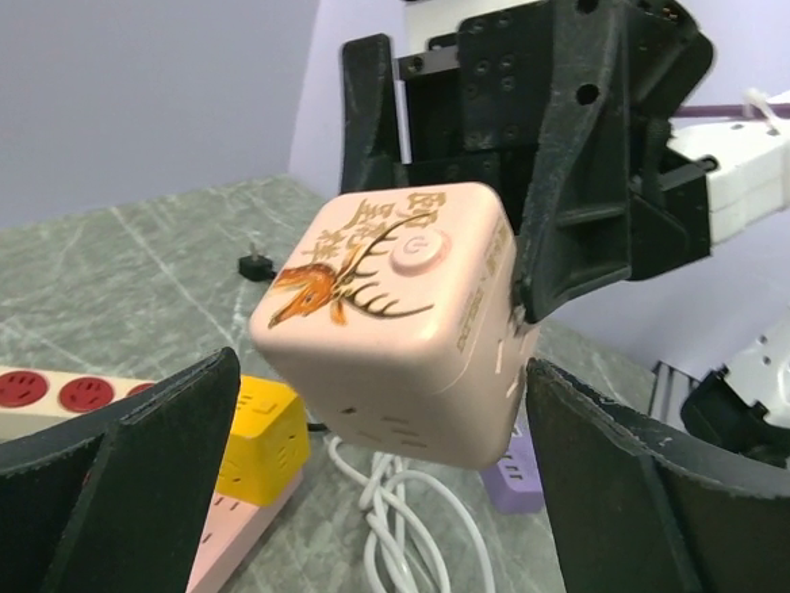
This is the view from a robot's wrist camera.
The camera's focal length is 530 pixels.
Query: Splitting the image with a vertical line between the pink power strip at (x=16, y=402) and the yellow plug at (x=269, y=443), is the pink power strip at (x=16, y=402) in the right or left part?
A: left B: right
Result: A
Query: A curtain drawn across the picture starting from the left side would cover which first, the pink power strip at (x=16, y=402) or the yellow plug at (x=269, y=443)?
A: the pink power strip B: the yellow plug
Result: A
